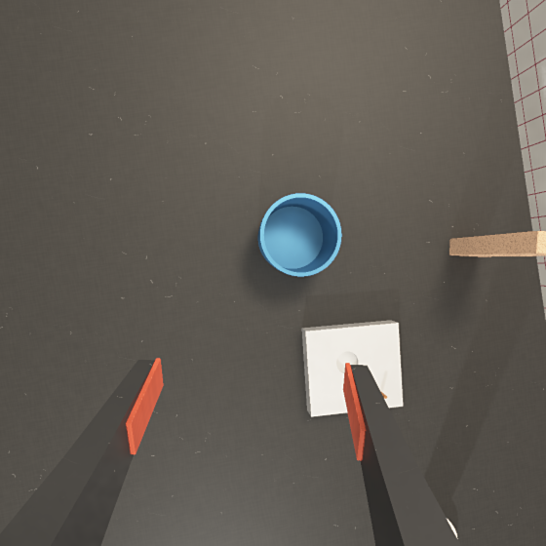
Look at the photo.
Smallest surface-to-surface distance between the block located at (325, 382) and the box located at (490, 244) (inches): 4.4
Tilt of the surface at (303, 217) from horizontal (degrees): 0
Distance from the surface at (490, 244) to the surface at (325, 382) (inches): 9.4
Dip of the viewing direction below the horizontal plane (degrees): 83
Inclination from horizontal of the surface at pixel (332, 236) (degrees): 87
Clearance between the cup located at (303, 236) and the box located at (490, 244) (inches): 6.3
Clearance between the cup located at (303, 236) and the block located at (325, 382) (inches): 2.7
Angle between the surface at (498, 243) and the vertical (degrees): 0
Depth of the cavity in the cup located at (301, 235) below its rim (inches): 2.2
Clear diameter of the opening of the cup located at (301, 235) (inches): 3.2
